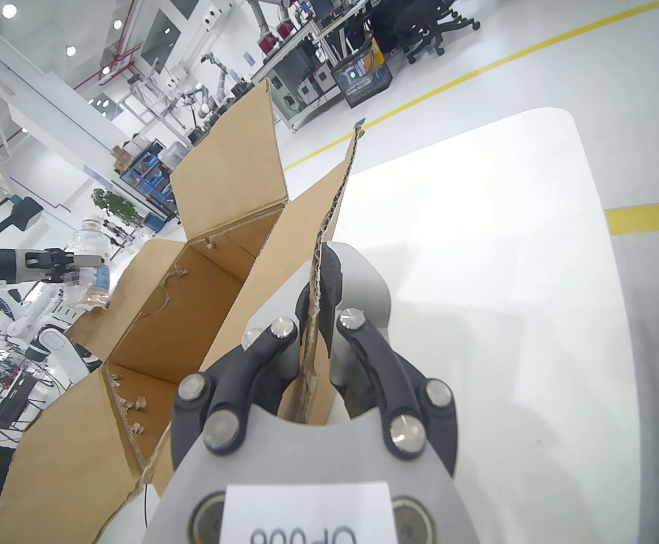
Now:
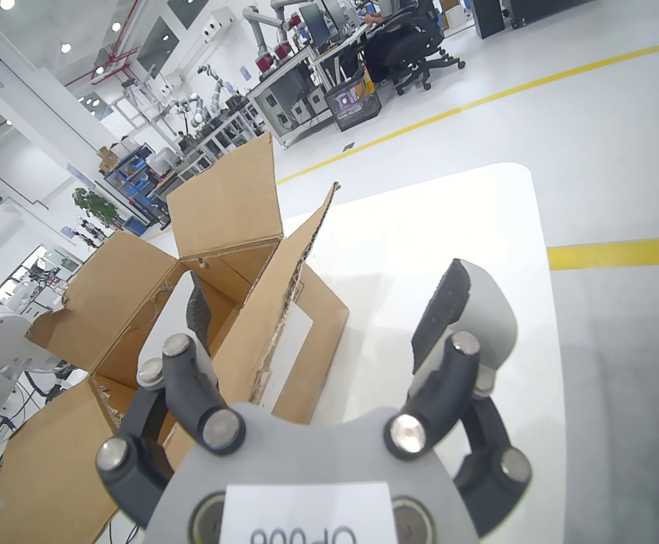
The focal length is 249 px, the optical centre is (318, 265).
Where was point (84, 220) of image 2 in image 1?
[105, 220]
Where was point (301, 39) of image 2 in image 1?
[304, 14]
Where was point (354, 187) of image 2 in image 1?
[367, 165]
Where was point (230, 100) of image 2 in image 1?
[236, 87]
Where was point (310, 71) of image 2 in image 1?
[314, 47]
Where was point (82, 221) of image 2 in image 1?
[103, 221]
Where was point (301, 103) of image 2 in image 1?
[308, 82]
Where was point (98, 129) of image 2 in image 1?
[109, 129]
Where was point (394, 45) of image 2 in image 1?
[401, 10]
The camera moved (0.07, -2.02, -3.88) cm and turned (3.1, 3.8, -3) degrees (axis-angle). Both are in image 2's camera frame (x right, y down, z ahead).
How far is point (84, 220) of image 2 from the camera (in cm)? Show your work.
In image 1: (105, 220)
Lens distortion: too large to triangulate
Depth ≈ 562.7 cm
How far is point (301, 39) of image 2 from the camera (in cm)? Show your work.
In image 1: (304, 14)
Lens distortion: too large to triangulate
Depth ≈ 308.3 cm
